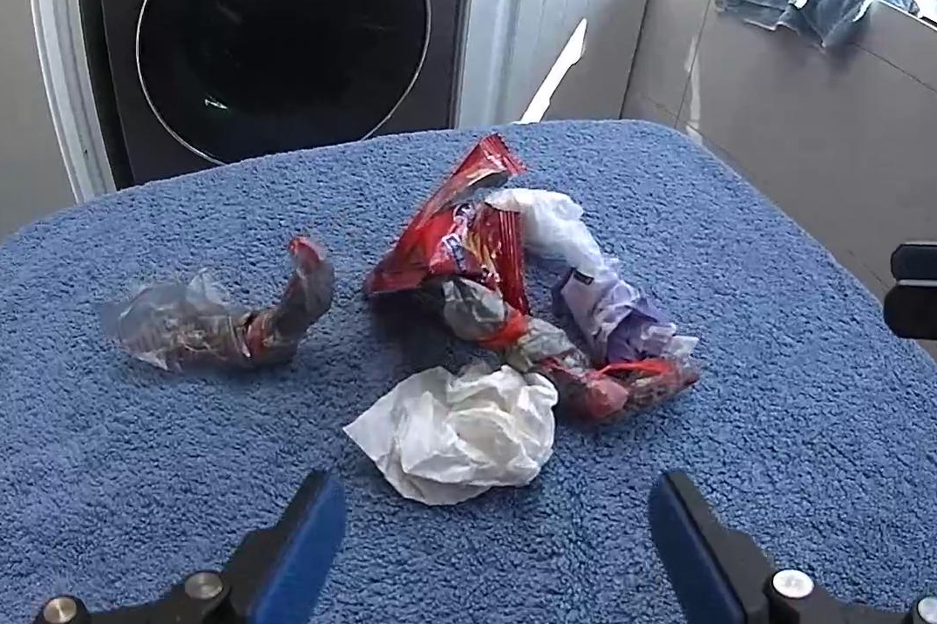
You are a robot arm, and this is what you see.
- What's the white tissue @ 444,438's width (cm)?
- 6.9 cm
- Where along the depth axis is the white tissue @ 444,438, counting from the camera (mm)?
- 182 mm
